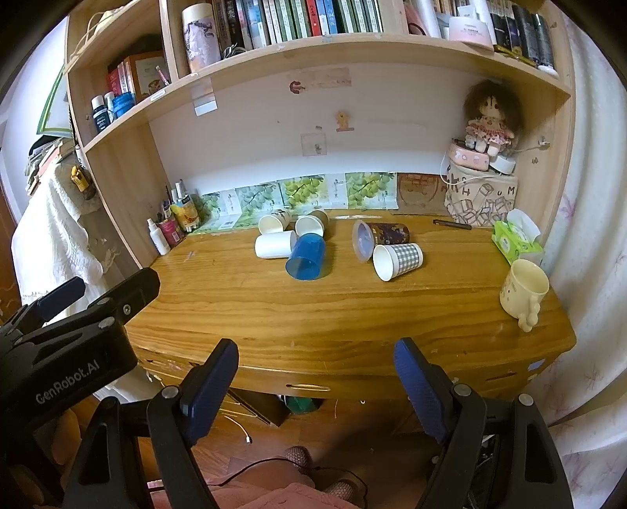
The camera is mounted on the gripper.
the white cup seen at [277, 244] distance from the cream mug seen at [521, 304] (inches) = 21.0
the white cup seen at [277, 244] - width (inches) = 2.4
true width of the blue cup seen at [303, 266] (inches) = 2.5
